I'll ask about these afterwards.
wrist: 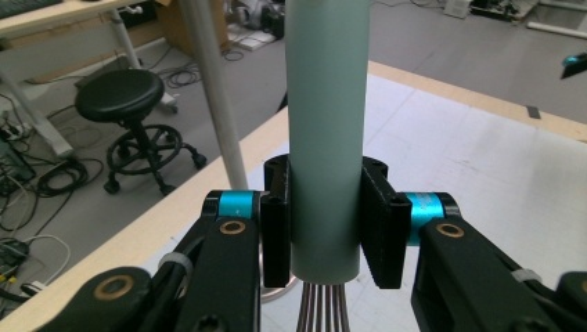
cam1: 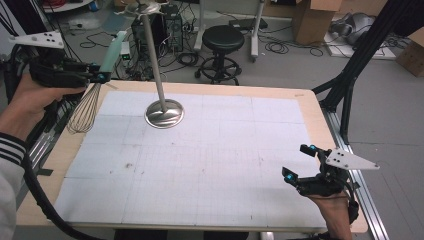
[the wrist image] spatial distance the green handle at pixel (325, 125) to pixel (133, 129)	51.5 inches
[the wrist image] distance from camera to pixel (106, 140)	62.5 inches
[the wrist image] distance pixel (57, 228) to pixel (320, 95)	59.0 inches
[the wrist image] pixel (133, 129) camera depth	47.7 inches
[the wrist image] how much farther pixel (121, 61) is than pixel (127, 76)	40.2 inches
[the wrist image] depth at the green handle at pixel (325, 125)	3.4 inches
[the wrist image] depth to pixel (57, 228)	47.3 inches
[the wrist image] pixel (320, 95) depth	3.3 inches
